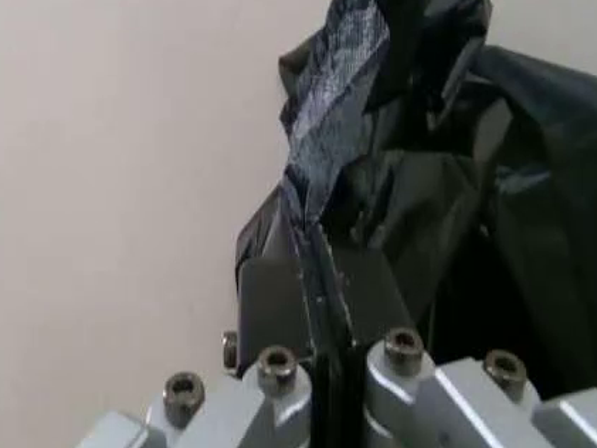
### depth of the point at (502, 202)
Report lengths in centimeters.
28.5 centimeters

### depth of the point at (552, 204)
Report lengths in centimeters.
27.5 centimeters

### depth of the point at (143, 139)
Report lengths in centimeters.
44.9 centimeters

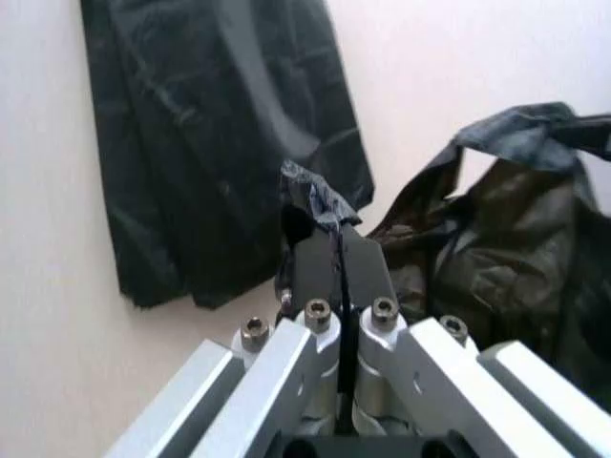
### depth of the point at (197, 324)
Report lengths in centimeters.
40.7 centimeters

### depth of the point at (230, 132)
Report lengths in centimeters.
36.7 centimeters

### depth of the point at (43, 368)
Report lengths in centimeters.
32.8 centimeters

